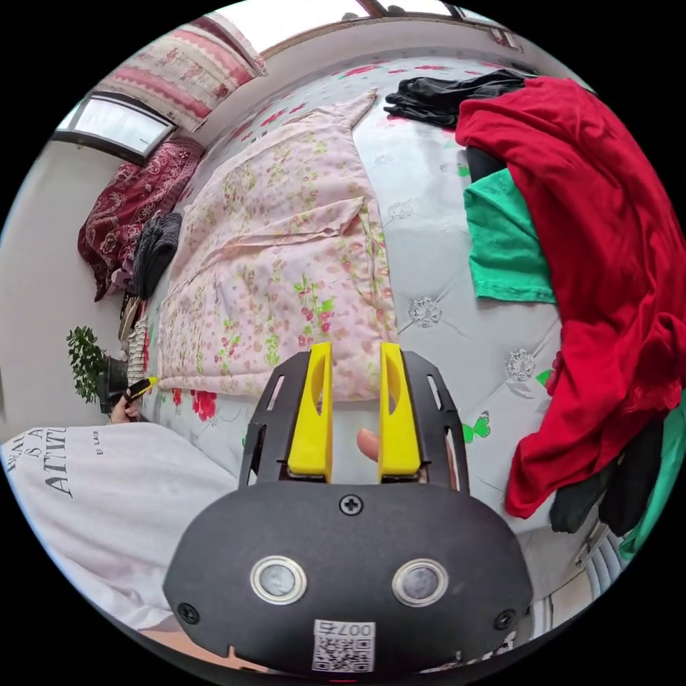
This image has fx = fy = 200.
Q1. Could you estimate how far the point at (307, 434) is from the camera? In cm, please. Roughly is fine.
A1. approx. 7 centimeters

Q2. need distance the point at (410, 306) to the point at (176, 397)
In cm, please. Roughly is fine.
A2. approx. 55 centimeters

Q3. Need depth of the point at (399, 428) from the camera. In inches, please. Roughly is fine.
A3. approx. 3 inches

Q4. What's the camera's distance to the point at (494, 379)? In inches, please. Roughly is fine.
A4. approx. 6 inches

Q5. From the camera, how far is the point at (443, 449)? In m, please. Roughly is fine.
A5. approx. 0.06 meters

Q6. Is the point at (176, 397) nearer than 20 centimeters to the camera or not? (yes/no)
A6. no

